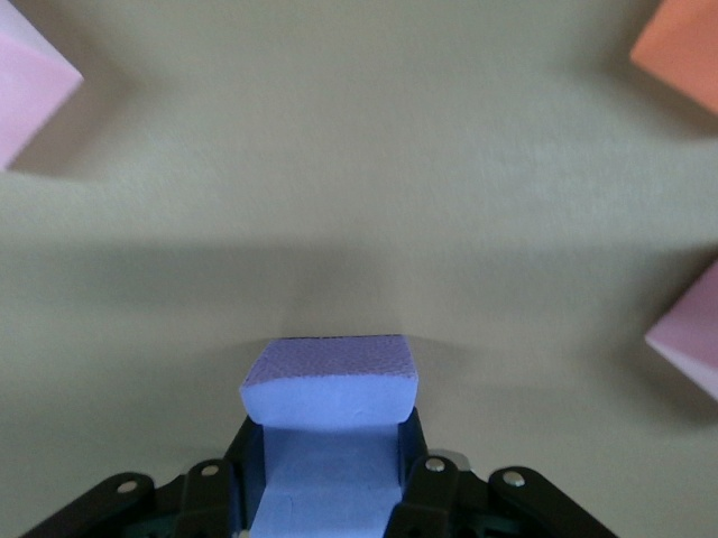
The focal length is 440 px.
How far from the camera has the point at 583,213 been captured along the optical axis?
19.0 centimetres

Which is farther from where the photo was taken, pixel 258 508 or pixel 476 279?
pixel 476 279

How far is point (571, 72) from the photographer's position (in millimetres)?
184

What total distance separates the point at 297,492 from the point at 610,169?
180mm

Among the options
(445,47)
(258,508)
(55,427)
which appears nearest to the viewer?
(258,508)

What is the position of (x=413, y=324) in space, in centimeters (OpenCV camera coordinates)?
(2.4, 2.4, 19.8)

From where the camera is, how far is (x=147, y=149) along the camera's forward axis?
197mm

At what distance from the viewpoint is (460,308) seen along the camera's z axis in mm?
197

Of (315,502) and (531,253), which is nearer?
(315,502)

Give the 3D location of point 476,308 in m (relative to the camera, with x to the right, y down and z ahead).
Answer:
(0.052, 0.017, 0.197)

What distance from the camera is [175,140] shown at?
196mm

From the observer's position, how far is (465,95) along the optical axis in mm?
188

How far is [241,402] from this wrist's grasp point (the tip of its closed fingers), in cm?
6.1

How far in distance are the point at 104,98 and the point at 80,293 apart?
91 millimetres

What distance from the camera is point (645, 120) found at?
0.604ft

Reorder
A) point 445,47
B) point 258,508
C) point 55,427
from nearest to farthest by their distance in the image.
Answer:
point 258,508
point 445,47
point 55,427

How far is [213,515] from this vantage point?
0.297 feet

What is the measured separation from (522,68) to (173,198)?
6.49 inches

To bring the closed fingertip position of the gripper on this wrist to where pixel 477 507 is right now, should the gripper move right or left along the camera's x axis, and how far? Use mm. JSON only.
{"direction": "right", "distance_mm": 39}

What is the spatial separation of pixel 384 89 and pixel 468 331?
114mm

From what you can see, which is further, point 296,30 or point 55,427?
point 55,427

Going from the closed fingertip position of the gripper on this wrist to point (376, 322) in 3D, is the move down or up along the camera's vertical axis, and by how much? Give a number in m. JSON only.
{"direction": "up", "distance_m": 0.036}

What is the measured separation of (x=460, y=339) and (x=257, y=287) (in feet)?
0.315

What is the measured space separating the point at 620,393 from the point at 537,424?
0.132ft

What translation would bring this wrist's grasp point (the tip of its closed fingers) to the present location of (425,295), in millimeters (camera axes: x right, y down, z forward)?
(40, -49, 33)

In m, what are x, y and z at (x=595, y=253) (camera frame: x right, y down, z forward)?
(0.104, -0.008, 0.192)

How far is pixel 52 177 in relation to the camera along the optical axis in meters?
0.200
